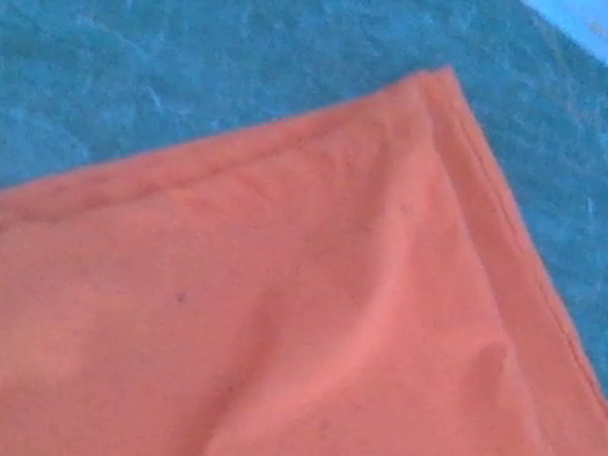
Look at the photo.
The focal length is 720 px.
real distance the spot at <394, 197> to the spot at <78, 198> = 149 millimeters.
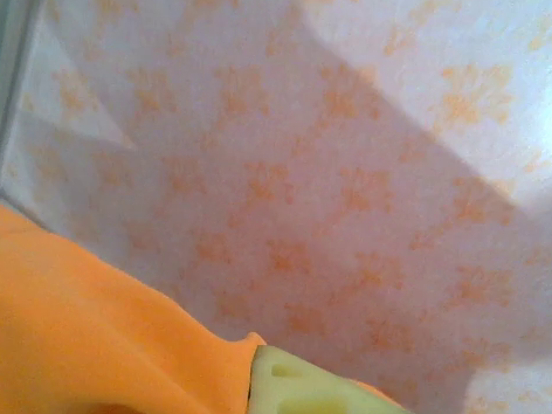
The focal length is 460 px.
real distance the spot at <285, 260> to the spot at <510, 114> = 255 millimeters.
